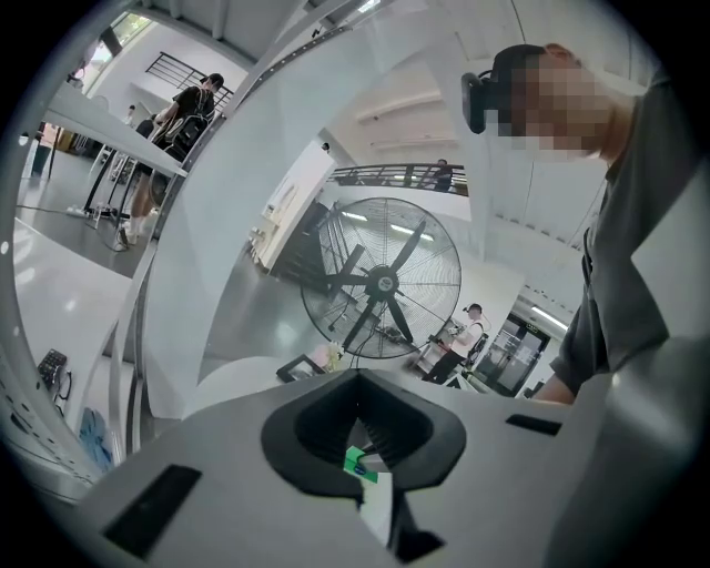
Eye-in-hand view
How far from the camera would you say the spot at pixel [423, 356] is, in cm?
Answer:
289.0 centimetres
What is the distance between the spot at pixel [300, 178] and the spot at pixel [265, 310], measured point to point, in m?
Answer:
2.330 metres
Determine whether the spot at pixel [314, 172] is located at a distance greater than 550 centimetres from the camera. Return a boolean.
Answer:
false
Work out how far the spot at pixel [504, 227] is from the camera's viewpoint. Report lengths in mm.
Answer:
1898 millimetres
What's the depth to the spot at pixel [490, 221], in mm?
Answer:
2023 millimetres
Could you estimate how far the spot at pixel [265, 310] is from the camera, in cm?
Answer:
219.2 centimetres
